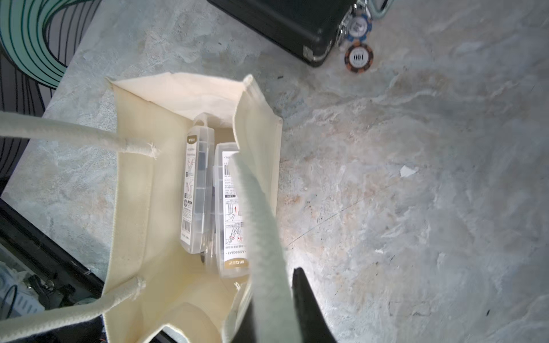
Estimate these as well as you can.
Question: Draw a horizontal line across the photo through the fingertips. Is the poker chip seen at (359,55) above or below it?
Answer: Above.

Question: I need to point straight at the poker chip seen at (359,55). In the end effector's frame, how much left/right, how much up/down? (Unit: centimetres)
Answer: Right 11.7 centimetres / up 10.2 centimetres.

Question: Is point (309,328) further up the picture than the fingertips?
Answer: No.

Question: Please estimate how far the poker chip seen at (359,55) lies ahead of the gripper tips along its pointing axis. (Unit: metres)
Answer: 0.266 metres.

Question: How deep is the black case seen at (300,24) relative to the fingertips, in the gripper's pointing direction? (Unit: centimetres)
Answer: 21.8 centimetres.

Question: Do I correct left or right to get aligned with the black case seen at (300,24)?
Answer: Right.

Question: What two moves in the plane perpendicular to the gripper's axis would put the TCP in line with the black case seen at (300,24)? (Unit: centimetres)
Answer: Right 2.4 centimetres / up 13.0 centimetres.

